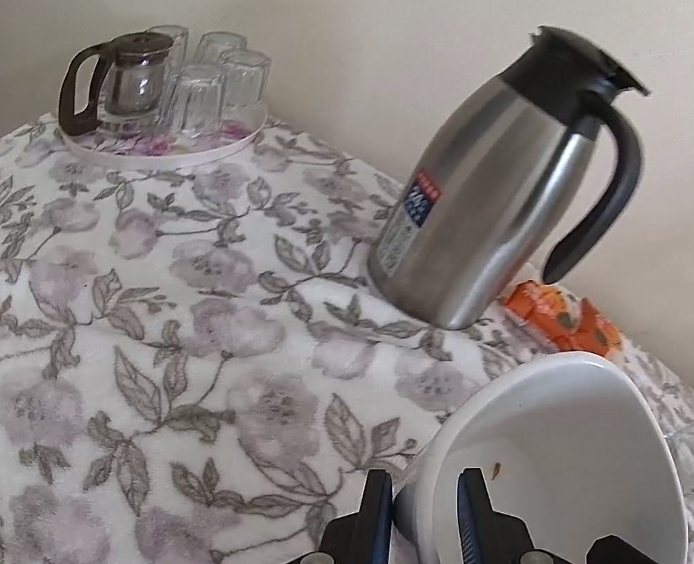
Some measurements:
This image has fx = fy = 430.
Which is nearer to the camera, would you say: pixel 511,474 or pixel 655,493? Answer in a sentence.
It looks like pixel 655,493 is nearer.
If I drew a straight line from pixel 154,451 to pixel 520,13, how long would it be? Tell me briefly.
Somewhere around 541 mm.
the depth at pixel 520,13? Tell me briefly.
399 mm, roughly.
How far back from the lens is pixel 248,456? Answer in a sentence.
I'd say 249 mm.
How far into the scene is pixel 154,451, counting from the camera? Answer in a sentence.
It's 231 mm away.
